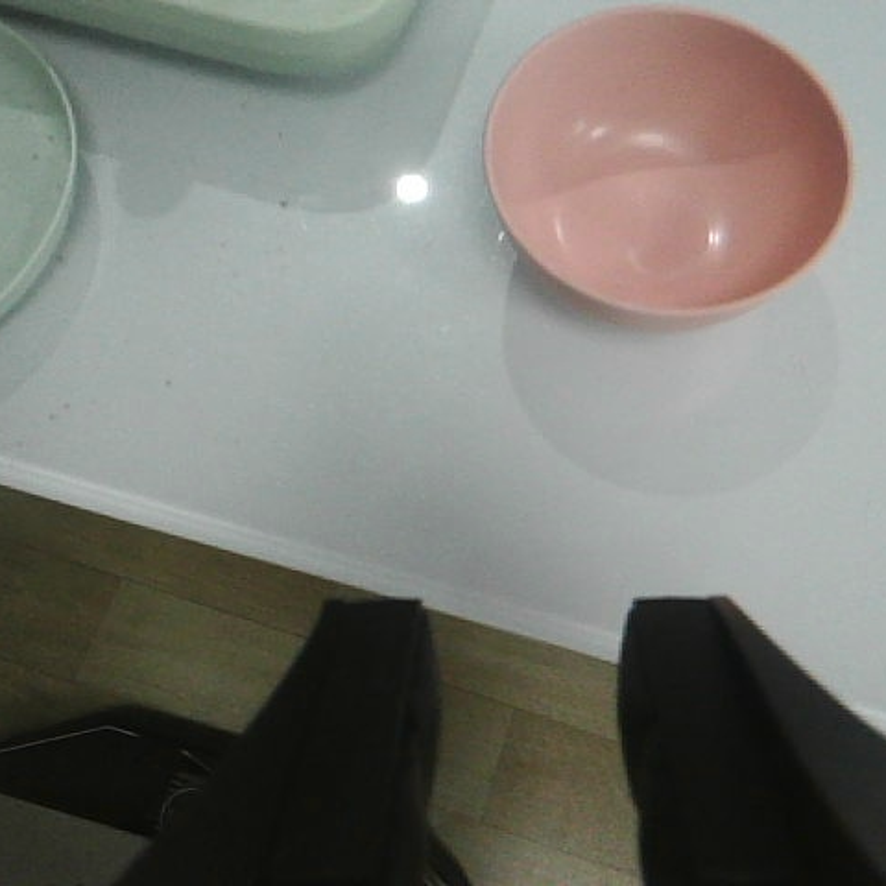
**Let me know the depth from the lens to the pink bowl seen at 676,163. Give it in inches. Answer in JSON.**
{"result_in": 15.0}

